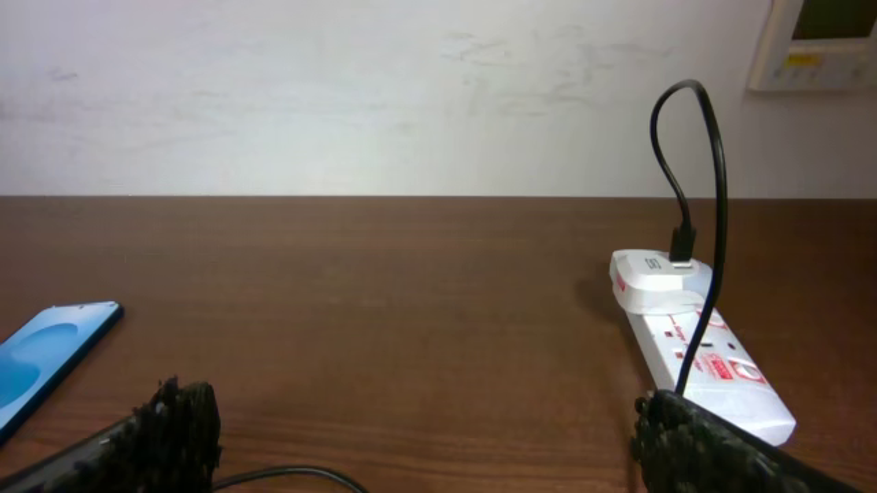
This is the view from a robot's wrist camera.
**What's the spacing between the jaw tips and the white adapter at pixel (729, 389)? Roughly is fine. Use a full sentence.**
Measured from the fingertips, the white adapter at pixel (729, 389) is 270 millimeters away.

**Which way is the phone at pixel (44, 349) from the gripper, left or right? Use a full sentence.**
The side of the gripper that the phone at pixel (44, 349) is on is the left.

**Along the approach direction, how far must the gripper still advance to reach the phone at pixel (44, 349)? Roughly is fine. Use a full sentence.**
The approach depth from the fingertips to the phone at pixel (44, 349) is about 216 millimeters.

